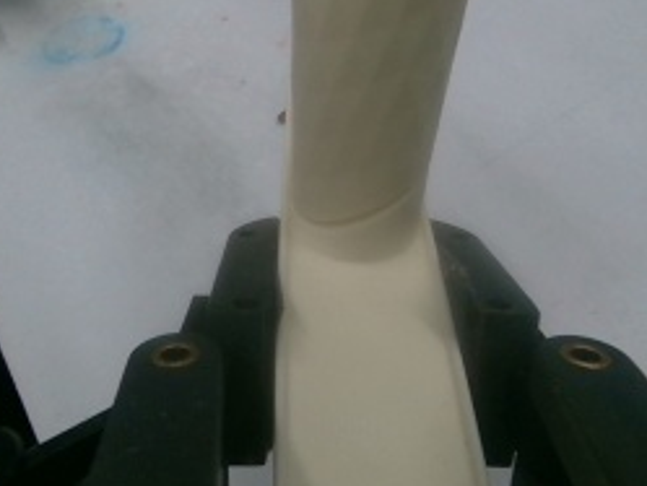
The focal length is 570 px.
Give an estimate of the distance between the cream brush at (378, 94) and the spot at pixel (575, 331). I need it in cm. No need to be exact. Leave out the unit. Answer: 18
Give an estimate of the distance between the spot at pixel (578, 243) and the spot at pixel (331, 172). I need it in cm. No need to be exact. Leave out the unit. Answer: 19
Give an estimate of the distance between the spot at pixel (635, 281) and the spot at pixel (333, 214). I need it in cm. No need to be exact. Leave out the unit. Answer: 18
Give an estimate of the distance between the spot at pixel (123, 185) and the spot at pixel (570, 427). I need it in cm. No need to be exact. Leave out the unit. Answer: 24
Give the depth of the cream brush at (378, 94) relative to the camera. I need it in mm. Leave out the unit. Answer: 81
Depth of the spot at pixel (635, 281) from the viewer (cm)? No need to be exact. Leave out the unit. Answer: 23
